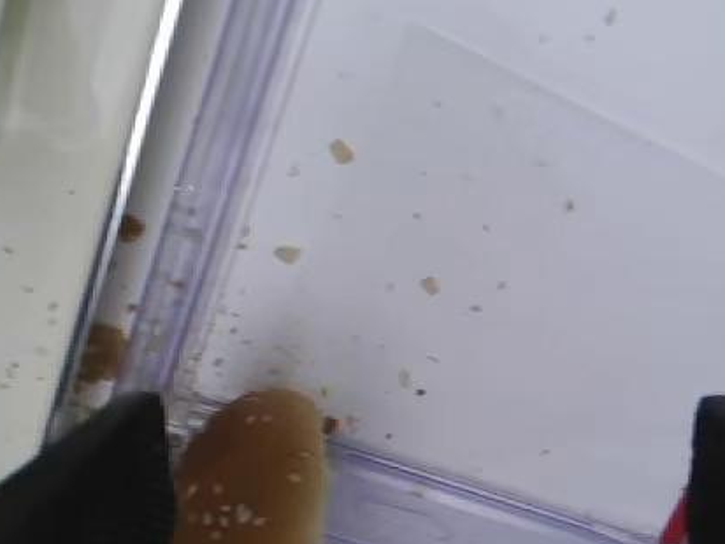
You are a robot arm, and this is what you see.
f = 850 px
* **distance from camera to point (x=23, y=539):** 86 mm.
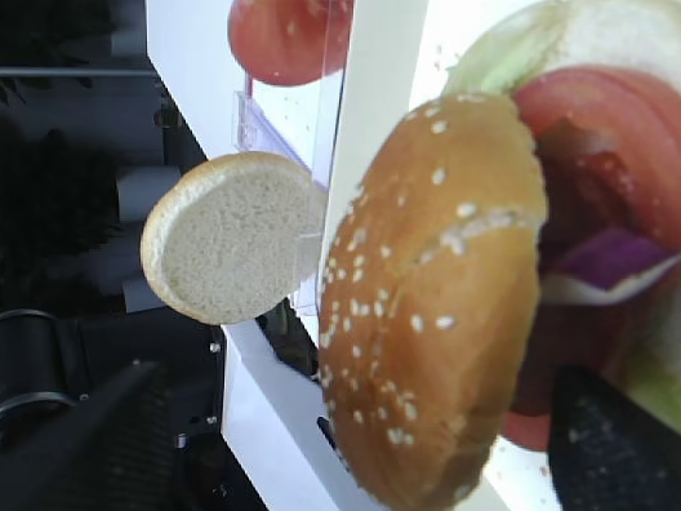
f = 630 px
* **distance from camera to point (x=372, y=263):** 114 mm.
